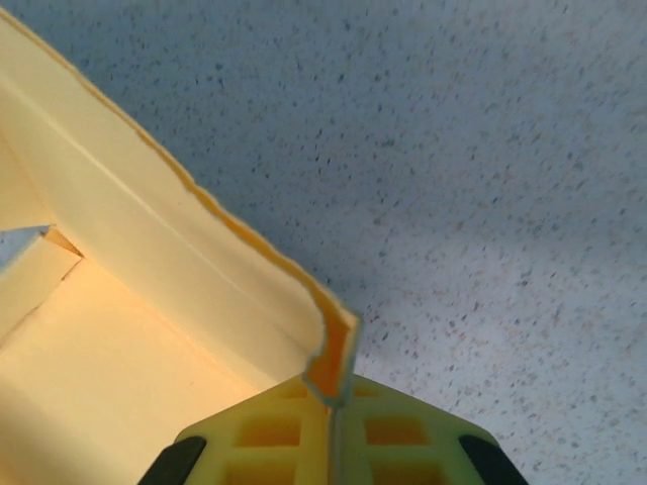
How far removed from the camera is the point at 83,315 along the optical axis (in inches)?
8.24

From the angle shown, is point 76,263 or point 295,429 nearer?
point 295,429

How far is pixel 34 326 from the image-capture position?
0.686ft

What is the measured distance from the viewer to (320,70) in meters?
0.23

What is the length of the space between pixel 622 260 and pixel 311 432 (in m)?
0.21

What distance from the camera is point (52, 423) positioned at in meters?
0.20

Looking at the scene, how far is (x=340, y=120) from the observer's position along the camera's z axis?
22.1cm

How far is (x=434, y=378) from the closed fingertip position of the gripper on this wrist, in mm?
127

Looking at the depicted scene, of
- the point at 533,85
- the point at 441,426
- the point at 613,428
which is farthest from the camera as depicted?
the point at 533,85

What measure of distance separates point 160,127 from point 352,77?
4.51 inches

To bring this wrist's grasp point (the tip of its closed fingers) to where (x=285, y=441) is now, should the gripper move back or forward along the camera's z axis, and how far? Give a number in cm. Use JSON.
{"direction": "back", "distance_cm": 2.2}

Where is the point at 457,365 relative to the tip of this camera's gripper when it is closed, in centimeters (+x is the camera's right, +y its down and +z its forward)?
(6.7, 2.6, 10.9)

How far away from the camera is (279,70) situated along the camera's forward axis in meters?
0.23

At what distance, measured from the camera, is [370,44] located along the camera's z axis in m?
0.23

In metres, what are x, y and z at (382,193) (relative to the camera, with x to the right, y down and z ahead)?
(0.031, -0.029, 0.215)

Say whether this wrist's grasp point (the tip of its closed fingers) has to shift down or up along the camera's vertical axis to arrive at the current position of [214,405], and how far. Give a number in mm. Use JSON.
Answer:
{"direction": "down", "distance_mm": 46}

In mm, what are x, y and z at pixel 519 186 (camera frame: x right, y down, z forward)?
(104, -32, 210)

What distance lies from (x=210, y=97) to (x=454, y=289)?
174mm

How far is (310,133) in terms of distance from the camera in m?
0.22

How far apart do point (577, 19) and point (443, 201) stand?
0.420 feet

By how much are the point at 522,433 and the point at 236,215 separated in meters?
0.19

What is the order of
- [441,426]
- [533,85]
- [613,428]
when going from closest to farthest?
[441,426]
[613,428]
[533,85]

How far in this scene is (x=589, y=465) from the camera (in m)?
0.19

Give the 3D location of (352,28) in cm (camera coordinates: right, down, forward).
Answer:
(1.6, -12.6, 22.7)

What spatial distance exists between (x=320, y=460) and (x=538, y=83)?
231 millimetres

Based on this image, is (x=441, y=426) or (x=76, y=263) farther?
(x=76, y=263)
